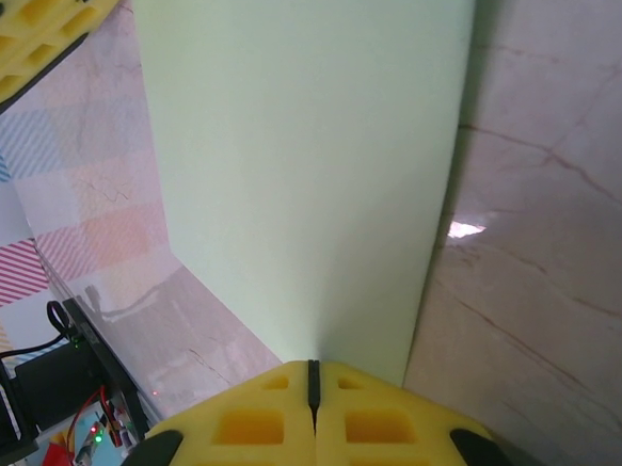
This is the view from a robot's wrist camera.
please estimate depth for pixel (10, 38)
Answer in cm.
7.5 cm.

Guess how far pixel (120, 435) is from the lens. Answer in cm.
38.4 cm.

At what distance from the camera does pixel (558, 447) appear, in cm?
5.6 cm.

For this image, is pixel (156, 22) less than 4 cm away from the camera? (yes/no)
No.

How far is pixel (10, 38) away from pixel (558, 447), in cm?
11.0 cm.

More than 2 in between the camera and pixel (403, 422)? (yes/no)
Yes.

